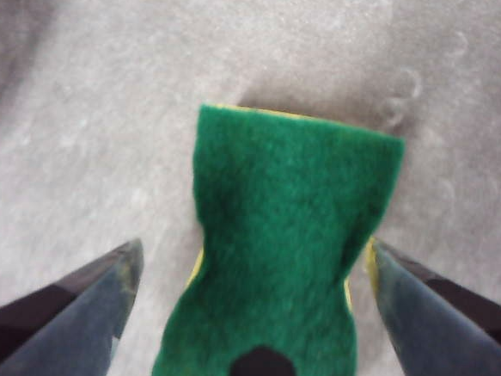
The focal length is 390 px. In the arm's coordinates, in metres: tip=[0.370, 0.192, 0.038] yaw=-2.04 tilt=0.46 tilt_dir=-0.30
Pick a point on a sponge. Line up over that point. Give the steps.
Sponge: at (294, 189)
Spot straight below the gripper: (255, 248)
Gap right in the image: about 0.012 m
Gap up in the image: about 0.021 m
Image right, in the arm's axes = (cos(yaw), sin(yaw)) = (cos(-2.04), sin(-2.04)) = (-0.452, -0.892)
Image up, in the arm's axes = (-sin(yaw), cos(yaw)) = (0.892, -0.452)
Move = gap right * image right + gap up * image up = 0.012 * (-0.452, -0.892) + 0.021 * (0.892, -0.452) = (0.013, -0.020) m
Goal = tip + move = (0.370, 0.192) + (0.013, -0.020) = (0.383, 0.172) m
Distance to move = sqrt(0.013^2 + (-0.020)^2) = 0.024 m
Lined up before the move (within 0.02 m)? 0.024 >= 0.02, so no
